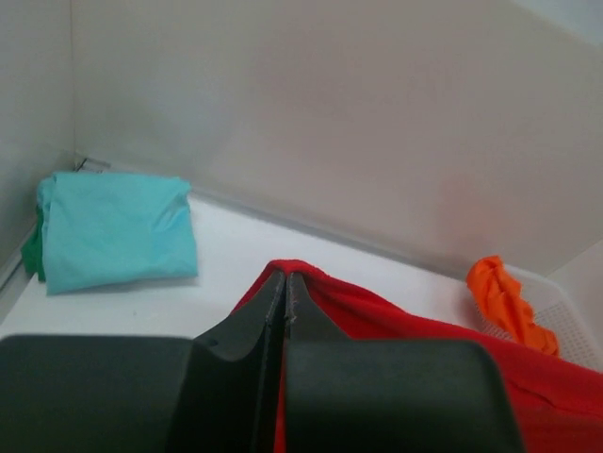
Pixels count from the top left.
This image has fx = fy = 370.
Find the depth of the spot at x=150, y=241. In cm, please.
Close to 60.2 cm.
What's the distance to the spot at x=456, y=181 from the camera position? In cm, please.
About 77.3 cm.
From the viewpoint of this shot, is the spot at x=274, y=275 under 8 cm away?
no
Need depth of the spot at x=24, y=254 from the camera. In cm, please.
54.8 cm or so.
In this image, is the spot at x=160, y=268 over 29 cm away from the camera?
yes
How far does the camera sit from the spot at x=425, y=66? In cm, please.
The camera is 60.3 cm from the spot at x=425, y=66.
